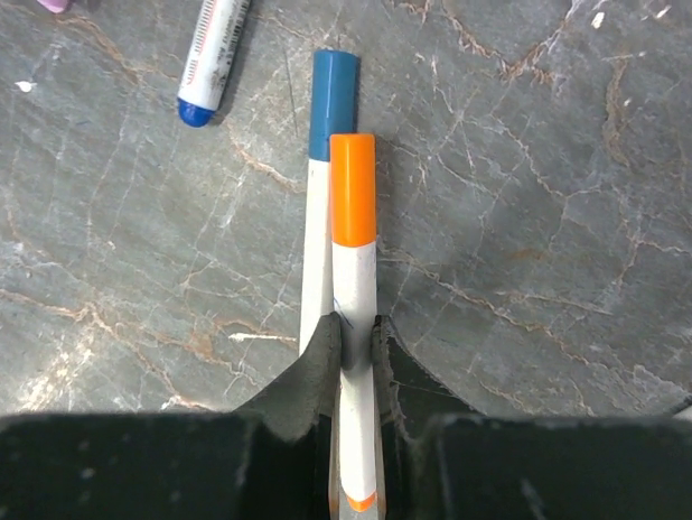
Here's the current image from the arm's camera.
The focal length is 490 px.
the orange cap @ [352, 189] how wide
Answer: Maybe 12 millimeters.
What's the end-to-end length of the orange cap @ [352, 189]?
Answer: Estimated 30 millimeters.
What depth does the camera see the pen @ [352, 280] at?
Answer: That's 136 millimeters.
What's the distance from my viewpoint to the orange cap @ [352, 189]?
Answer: Its depth is about 129 millimeters.
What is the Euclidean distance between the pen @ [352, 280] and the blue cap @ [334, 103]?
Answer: Looks like 51 millimeters.
